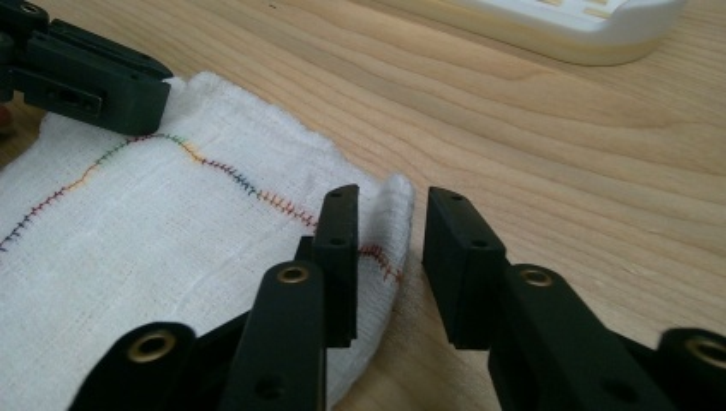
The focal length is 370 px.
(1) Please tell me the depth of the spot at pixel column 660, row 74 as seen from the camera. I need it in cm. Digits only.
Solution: 14.8
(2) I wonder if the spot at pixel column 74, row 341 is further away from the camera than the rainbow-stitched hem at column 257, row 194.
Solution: no
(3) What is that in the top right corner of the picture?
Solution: It is part of a white, plastic-looking object with a rounded corner and some slots in its top.
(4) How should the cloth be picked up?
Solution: Pinch the raised fold at its edge gently between the fingers, then lift slowly so the fabric doesn't slip or snag.
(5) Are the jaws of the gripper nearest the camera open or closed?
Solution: They are open, with a gap between the two black fingers.
